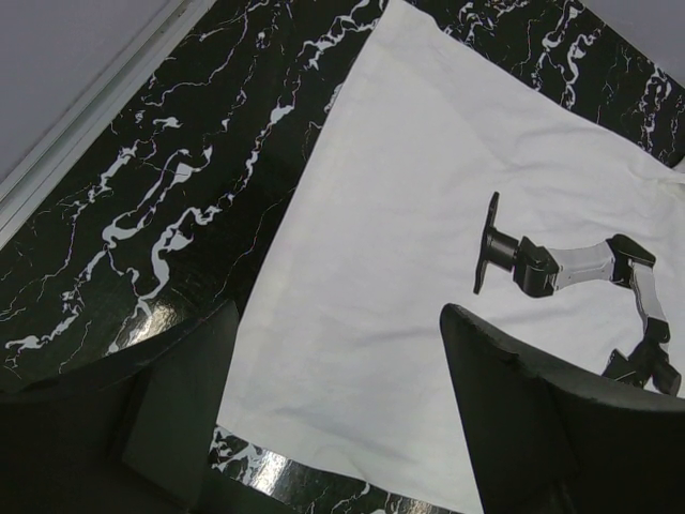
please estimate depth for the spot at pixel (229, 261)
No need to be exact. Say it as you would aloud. three hundred sixty-three millimetres
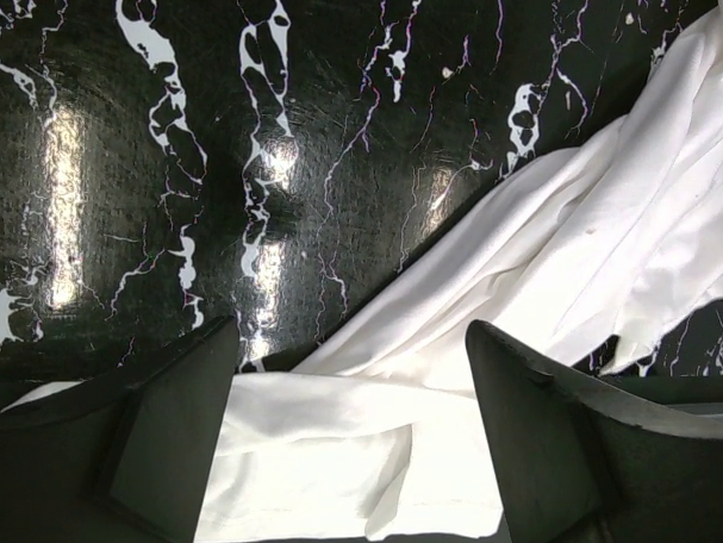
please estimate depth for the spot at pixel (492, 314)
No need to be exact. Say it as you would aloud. two hundred eighty-four millimetres
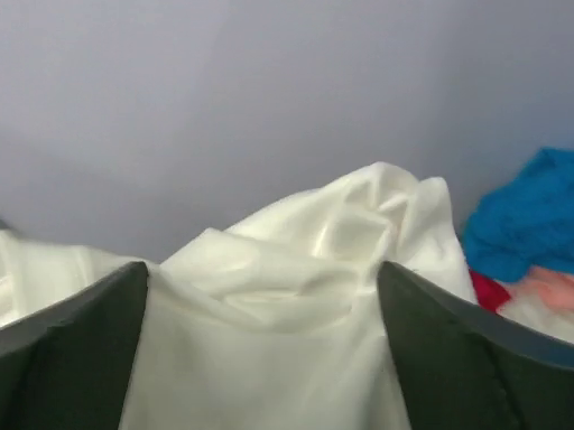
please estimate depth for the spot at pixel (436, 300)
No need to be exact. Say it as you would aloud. one hundred six millimetres
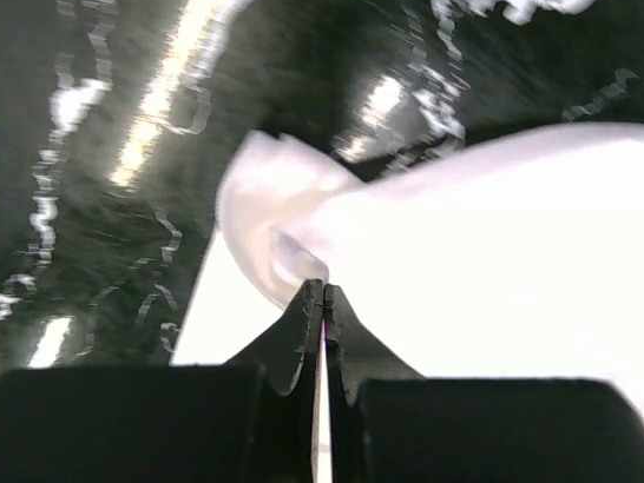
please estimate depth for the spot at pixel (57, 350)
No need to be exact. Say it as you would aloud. two hundred fifty-two millimetres
